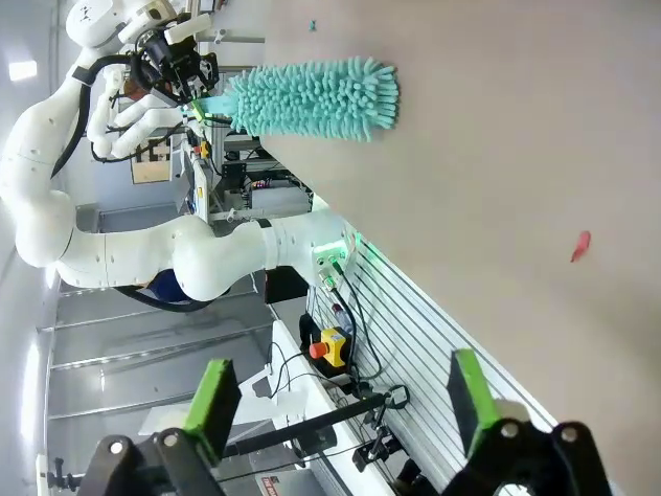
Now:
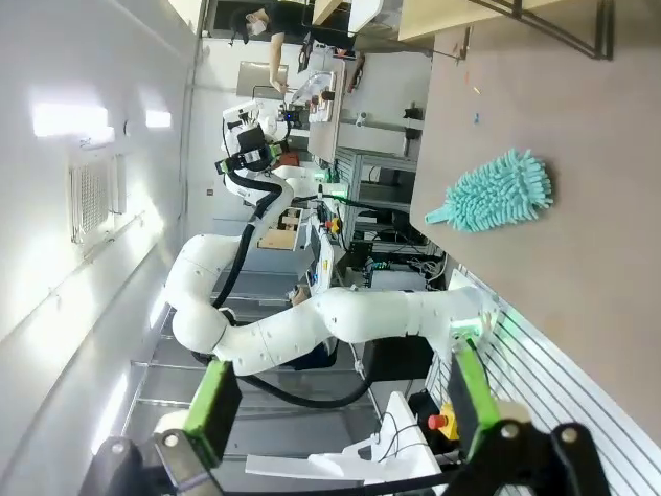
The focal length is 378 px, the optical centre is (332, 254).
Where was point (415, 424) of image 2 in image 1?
[299, 353]
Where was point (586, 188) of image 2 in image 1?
[431, 98]
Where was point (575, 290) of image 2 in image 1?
[425, 218]
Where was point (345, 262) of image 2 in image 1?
[223, 185]
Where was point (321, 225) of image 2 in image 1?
[192, 151]
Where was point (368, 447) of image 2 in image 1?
[264, 379]
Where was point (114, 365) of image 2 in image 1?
[21, 336]
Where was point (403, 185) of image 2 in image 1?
hidden
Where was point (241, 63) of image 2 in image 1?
out of view
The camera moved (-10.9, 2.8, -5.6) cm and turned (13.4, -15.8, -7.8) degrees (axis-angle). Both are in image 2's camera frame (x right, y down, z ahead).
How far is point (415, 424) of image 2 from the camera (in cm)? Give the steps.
Same point in image 1: (299, 353)
Lens distortion: too large to triangulate
Depth ≈ 98.9 cm
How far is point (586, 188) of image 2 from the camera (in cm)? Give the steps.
Same point in image 1: (431, 98)
Lens distortion: too large to triangulate
Depth ≈ 42.2 cm
